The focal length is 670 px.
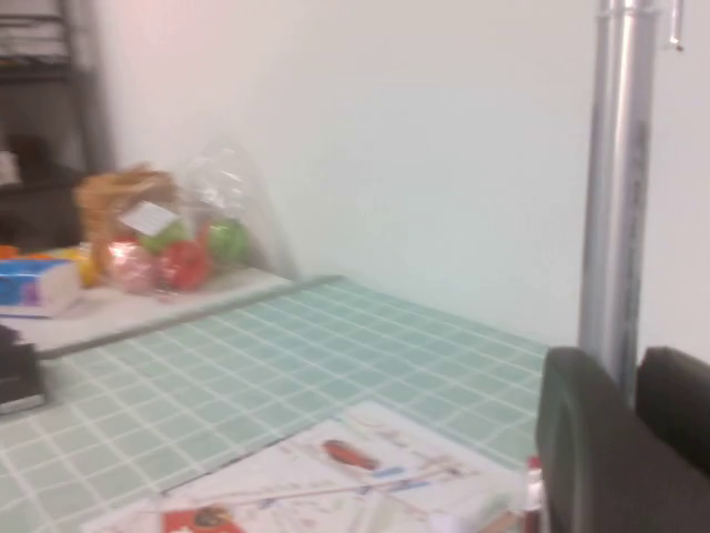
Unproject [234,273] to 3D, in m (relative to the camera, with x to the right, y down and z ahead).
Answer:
(-0.201, 0.000, 1.210)

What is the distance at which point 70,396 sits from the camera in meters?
0.73

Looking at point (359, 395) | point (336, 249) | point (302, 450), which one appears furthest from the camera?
point (336, 249)

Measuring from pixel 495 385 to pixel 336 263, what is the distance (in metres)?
0.45

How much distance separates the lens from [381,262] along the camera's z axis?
1.02m

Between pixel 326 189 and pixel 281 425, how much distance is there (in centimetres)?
52.6

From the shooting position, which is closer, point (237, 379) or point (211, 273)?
point (237, 379)

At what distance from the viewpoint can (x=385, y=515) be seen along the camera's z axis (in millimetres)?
492

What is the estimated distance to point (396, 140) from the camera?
3.054 feet

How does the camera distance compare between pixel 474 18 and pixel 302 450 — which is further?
pixel 474 18

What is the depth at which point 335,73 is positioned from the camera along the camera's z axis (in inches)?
39.36

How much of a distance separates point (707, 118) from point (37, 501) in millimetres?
651

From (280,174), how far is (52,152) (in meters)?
1.22

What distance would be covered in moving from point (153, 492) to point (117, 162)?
53.82 inches

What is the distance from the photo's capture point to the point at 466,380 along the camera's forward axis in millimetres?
731

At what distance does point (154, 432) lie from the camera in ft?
2.11

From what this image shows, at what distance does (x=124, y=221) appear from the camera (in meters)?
1.18

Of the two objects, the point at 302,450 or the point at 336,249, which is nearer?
the point at 302,450

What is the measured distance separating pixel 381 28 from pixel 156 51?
0.71 meters

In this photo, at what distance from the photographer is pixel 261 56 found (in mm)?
1138

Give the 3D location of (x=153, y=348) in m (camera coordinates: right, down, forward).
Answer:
(-0.247, 0.096, 0.864)

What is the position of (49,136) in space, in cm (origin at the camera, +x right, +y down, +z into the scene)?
(-90.7, -42.2, 206.8)

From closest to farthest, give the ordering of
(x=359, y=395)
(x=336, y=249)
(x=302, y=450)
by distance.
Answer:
1. (x=302, y=450)
2. (x=359, y=395)
3. (x=336, y=249)
